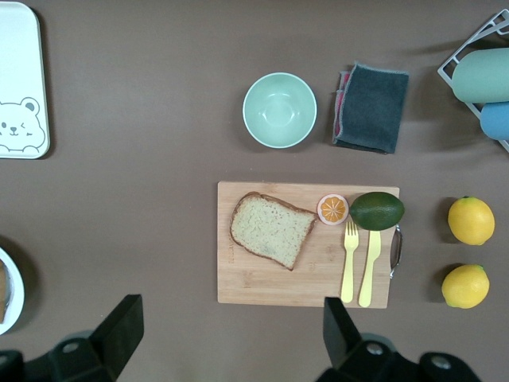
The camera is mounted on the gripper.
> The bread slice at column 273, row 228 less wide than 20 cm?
Yes
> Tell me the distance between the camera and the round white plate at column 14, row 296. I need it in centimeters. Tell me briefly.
Roughly 59.5 cm.
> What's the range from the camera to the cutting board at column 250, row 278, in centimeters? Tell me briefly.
59.1 cm.
